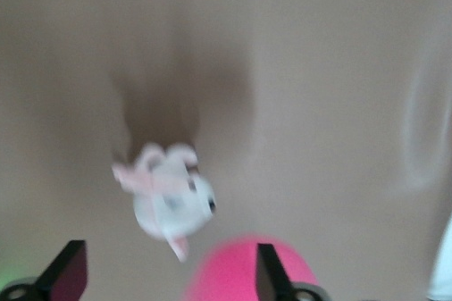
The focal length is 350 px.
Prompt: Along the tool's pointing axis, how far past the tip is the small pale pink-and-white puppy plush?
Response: 14.3 inches in the pointing direction.

